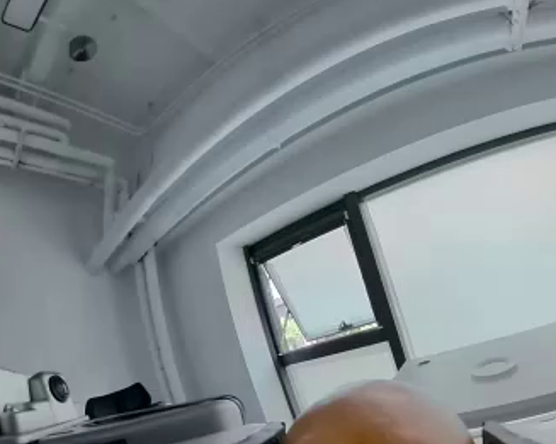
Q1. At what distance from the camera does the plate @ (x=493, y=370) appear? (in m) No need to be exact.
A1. roughly 0.46 m

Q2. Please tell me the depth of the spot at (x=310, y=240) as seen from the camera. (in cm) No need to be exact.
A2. roughly 171 cm

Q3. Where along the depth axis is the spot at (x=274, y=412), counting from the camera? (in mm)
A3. roughly 1449 mm

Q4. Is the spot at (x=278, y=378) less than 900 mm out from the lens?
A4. no

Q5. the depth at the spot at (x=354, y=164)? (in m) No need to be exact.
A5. roughly 1.31 m

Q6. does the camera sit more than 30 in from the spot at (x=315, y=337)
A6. yes

